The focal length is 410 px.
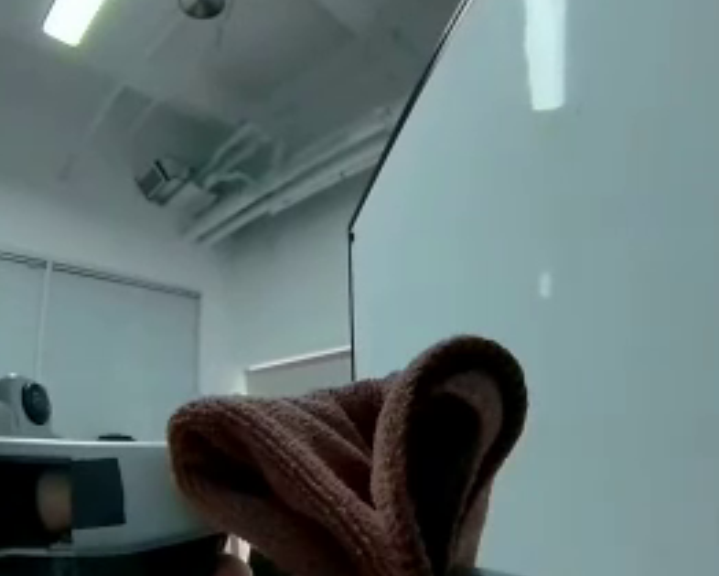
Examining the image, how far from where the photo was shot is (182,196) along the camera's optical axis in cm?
343.9

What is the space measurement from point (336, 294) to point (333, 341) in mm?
336

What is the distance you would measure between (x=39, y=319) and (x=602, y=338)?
331.2 centimetres

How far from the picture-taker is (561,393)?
283 millimetres

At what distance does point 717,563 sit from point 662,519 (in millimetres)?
42

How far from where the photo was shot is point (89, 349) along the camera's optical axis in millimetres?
2735

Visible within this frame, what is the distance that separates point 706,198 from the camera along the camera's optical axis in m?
0.184

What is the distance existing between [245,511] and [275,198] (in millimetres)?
3089

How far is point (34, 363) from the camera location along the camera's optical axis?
2429 millimetres

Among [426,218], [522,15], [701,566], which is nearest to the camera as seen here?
[701,566]

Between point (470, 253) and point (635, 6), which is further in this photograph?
point (470, 253)

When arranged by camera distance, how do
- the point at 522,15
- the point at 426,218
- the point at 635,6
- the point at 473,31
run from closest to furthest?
the point at 635,6 → the point at 522,15 → the point at 473,31 → the point at 426,218

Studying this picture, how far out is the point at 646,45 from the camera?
0.227 meters

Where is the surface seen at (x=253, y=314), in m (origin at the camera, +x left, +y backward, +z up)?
(0.897, -3.509, -0.208)

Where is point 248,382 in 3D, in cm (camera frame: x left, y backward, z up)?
(94.9, -341.0, -77.7)

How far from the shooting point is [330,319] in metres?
2.995

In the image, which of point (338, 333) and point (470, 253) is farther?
point (338, 333)

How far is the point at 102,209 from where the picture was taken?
3.145m

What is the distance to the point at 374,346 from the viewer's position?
2.636 feet

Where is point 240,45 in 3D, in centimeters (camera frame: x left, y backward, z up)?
(85.3, -279.1, 171.8)

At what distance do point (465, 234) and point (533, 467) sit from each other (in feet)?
0.869

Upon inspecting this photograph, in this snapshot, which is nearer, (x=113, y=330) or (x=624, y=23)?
(x=624, y=23)

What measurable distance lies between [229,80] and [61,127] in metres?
1.413
